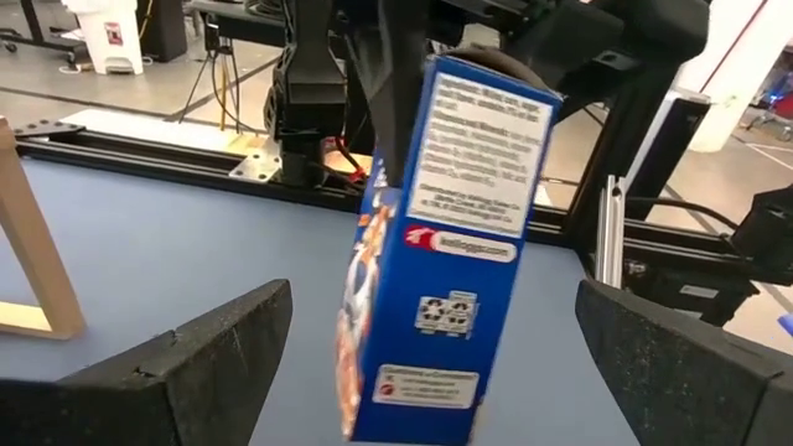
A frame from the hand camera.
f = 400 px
gripper aim correction toward the box near [441, 228]: right by 0.1 in; up by 0.6 in
forward reach from the jaw tips to the box near [441, 228]: 0.4 in
